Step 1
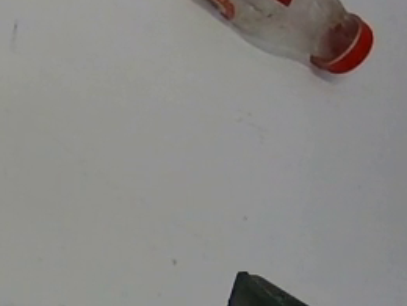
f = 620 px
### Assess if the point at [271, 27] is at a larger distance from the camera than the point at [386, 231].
No

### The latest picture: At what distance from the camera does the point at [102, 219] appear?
13.6 inches

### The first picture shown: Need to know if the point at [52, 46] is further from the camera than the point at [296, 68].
No

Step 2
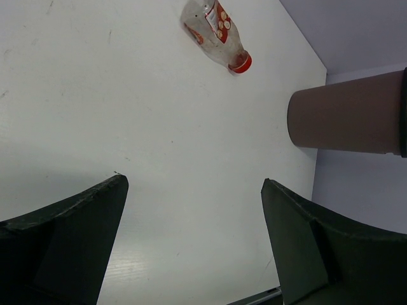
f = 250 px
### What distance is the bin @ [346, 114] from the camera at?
21.4 inches

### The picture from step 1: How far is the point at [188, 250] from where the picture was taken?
14.9 inches

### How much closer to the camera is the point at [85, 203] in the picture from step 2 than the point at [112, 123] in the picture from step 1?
10.3 inches

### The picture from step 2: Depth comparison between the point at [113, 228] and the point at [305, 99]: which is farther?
The point at [305, 99]

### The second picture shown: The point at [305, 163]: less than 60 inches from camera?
Yes

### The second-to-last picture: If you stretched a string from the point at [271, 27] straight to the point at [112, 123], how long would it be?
5.2 inches

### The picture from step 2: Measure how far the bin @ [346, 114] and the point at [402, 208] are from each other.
14.1 inches

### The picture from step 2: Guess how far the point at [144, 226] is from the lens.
13.7 inches

